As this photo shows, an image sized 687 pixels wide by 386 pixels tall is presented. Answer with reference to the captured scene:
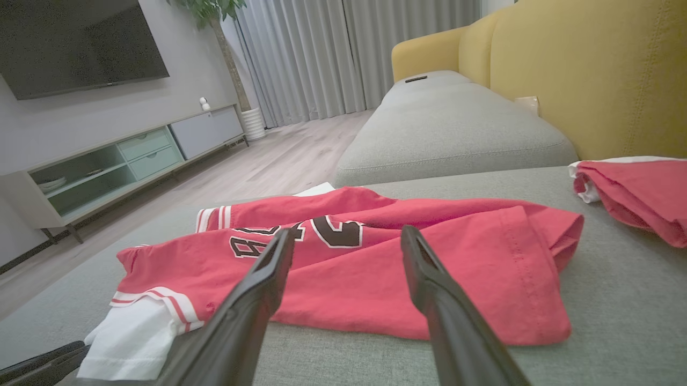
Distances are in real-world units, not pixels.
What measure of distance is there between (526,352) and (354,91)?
391.0cm

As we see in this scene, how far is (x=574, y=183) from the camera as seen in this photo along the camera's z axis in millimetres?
278

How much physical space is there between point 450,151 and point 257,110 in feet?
10.905

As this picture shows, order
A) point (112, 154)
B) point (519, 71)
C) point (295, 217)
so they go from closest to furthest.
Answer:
point (295, 217)
point (519, 71)
point (112, 154)

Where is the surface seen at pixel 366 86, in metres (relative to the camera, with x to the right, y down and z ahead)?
(0.306, -1.749, 3.576)

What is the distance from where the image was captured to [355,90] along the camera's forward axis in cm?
362.7

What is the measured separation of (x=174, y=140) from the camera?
222.4cm

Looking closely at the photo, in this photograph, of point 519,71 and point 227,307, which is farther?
point 519,71

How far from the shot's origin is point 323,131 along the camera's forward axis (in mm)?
3009

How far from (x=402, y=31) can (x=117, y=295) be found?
3828 mm

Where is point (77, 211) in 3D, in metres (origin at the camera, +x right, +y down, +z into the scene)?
(-1.668, -0.020, 1.595)

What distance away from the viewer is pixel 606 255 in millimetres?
199

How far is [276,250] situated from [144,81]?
3083 millimetres

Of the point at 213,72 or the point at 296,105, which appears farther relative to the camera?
the point at 296,105

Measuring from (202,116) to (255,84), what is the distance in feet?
5.487

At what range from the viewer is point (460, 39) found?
2273mm

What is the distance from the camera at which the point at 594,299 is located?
171 millimetres

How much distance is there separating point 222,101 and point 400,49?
2204mm

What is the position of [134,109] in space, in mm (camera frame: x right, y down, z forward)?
(-1802, -906, 2219)

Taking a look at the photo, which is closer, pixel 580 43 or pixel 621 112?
pixel 621 112

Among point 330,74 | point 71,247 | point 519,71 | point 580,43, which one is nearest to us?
point 580,43

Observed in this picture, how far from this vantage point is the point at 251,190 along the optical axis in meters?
1.736

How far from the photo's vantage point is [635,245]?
0.658ft
